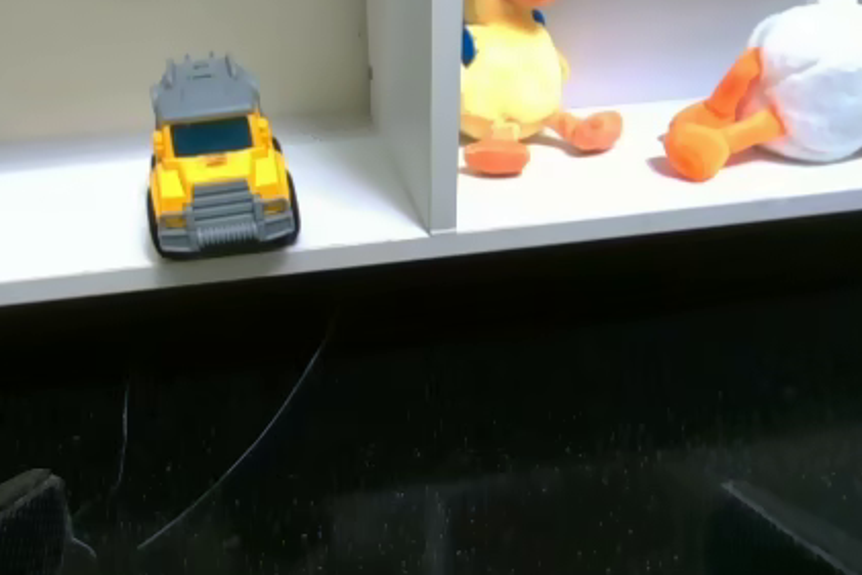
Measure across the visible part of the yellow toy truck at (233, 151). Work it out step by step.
Real size: about 5.4 cm
Opposite edges: (151, 162), (279, 146)
Size in the image = sqrt((279 - 151)^2 + (162 - 146)^2) = 129 px
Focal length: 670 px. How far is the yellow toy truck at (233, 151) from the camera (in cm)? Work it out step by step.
Depth = focal length * real size / size in the image = 670 * 5.4 / 129 = 28.0 cm
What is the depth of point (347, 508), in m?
0.29
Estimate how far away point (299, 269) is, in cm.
30.2
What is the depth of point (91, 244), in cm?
31.3
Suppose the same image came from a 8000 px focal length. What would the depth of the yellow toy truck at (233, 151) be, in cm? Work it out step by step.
Depth = focal length * real size / size in the image = 8000 * 5.4 / 129 = 334.9 cm
